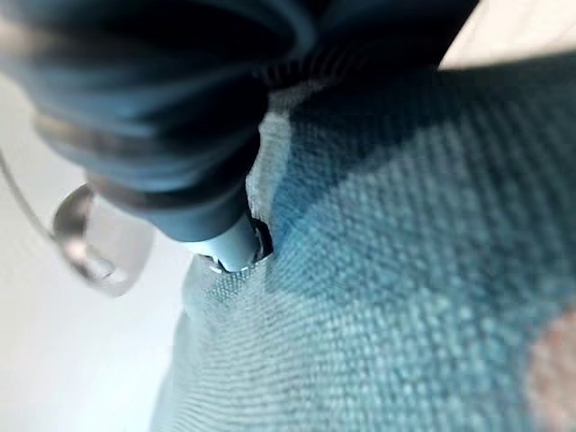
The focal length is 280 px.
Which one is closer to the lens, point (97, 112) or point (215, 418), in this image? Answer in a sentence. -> It's point (97, 112).
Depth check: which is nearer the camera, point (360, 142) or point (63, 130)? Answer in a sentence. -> Point (63, 130) is nearer.
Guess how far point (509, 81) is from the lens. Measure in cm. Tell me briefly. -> Roughly 6.1 cm from the viewpoint.
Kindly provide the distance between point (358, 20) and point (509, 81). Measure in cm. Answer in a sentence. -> I'd say 3.5 cm.
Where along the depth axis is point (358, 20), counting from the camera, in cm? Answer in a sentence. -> The camera is 6.3 cm from point (358, 20).
